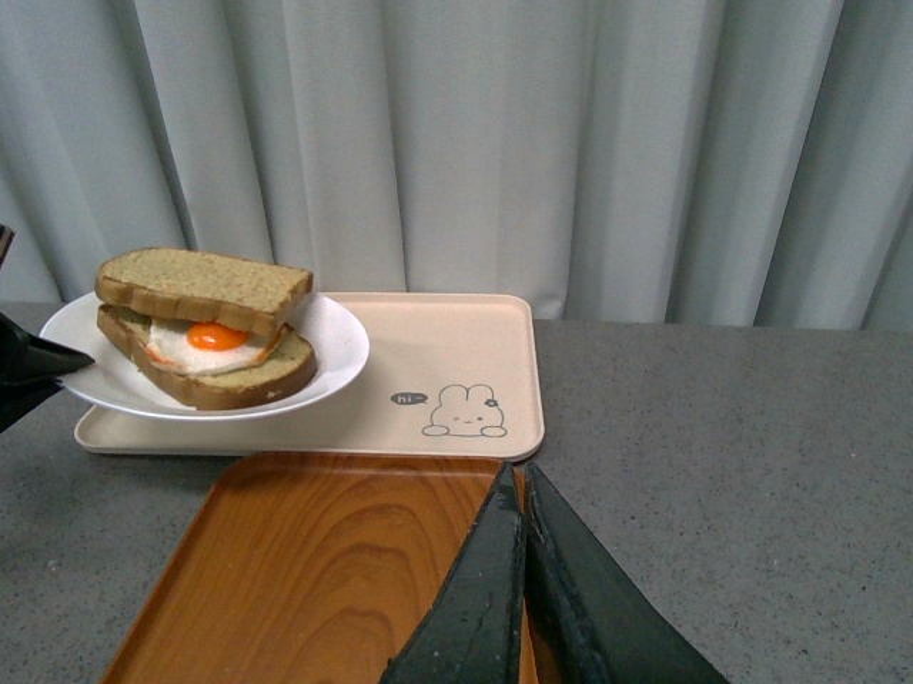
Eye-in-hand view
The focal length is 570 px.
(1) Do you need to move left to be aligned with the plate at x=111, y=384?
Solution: yes
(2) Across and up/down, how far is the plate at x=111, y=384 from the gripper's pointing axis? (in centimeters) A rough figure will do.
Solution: left by 24 cm, then down by 14 cm
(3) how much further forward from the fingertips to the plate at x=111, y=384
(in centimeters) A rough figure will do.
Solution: 24 cm
